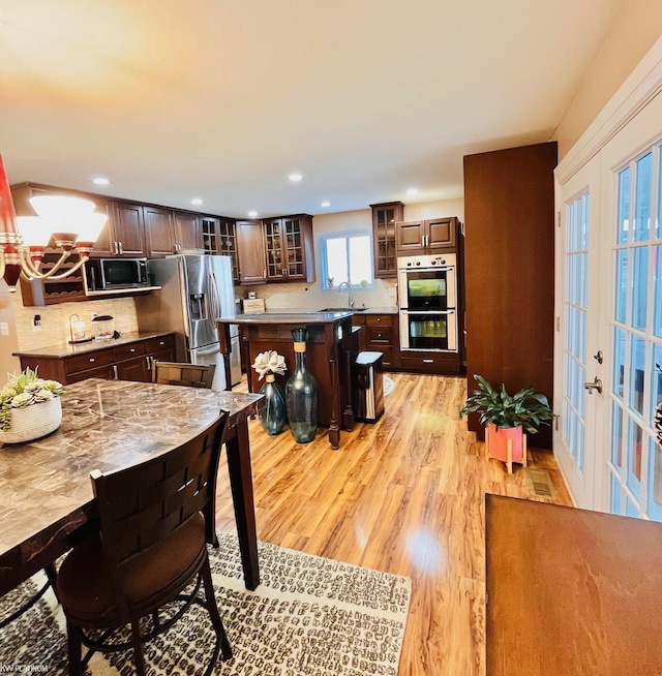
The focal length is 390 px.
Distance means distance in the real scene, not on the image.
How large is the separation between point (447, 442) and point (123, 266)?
3.78m

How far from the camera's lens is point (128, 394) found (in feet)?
6.81

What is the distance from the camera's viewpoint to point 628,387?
150cm

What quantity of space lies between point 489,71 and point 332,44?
2.75 ft

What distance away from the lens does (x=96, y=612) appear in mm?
1145

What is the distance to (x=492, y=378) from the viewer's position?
125 inches

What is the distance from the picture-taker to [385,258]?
5.67m

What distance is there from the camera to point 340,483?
2.71m

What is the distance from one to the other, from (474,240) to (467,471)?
177 cm

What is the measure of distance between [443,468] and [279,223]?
4.43m

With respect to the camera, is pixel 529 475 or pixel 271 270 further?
pixel 271 270

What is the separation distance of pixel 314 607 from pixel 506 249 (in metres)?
2.67

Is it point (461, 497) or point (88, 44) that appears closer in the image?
point (88, 44)

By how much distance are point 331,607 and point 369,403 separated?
2.16 metres

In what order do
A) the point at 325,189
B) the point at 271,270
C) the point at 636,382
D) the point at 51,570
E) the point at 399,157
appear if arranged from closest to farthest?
the point at 636,382
the point at 51,570
the point at 399,157
the point at 325,189
the point at 271,270

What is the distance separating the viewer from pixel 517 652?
0.61m

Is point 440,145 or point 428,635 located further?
point 440,145

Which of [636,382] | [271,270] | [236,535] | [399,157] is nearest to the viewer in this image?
[636,382]

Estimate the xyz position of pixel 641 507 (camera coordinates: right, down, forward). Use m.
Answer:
(1.11, 0.60, 1.38)

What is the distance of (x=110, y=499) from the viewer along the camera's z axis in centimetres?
102

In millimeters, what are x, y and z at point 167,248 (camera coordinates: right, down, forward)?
(-2036, -1111, 4793)

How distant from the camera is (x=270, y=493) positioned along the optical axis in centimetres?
262

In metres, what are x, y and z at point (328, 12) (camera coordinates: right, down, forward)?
(-0.01, -1.21, 1.44)
